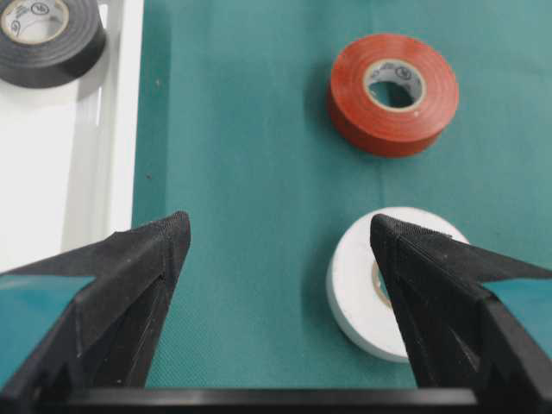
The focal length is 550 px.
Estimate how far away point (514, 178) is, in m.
0.320
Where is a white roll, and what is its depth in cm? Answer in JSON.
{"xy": [363, 314], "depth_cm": 26.0}
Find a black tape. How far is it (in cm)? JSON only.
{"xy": [54, 62], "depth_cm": 30.5}
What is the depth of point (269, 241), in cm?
29.2
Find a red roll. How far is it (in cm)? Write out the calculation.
Position in the image: (382, 129)
Edges: (331, 75), (453, 116)
Size in pixels = √((453 - 331)² + (116 - 75)²) = 129 px
Physical size ≈ 7.2 cm
Depth = focal length · physical size / size in pixels = 550 · 7.2 / 129 = 30.7 cm
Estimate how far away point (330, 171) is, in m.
0.312
